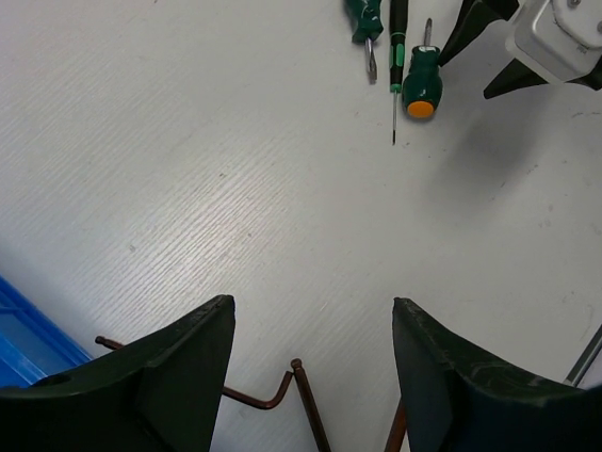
In the wrist camera image, does the stubby green-handled screwdriver @ (369, 32) need to be moved right or left to be at the blue bin @ (32, 351)? left
Which direction, right or left, gets the blue bin @ (32, 351) over to the orange cap @ (418, 109)? right
What horizontal direction, left or right, takes the stubby green screwdriver @ (423, 85) to the blue bin @ (32, 351) in this picture? left
Picture-wise, does getting the blue bin @ (32, 351) to the stubby green screwdriver @ (423, 85) require moving it down or up? up
Would carrying the blue bin @ (32, 351) to the orange cap @ (418, 109) move it farther from the camera or closer to the camera? farther
